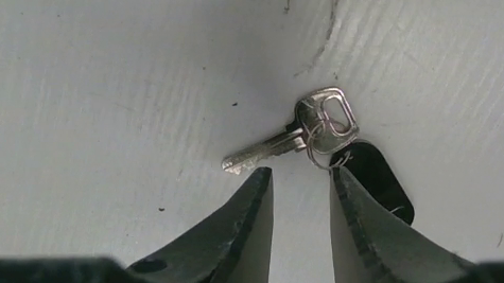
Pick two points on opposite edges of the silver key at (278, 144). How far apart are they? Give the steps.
Actual size ≈ 5.2 cm
Opposite edges: (226, 171), (350, 109)
Size in pixels = √((350 - 226)² + (171 - 109)²) = 139 px
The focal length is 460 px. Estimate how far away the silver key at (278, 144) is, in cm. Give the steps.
Depth = focal length × actual size / size in pixels = 460 × 5.2 / 139 = 17.2 cm
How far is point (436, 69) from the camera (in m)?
0.17
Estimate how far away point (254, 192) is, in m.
0.12
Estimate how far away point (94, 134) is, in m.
0.16
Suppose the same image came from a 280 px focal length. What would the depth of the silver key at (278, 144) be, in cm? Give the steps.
Depth = focal length × actual size / size in pixels = 280 × 5.2 / 139 = 10.5 cm
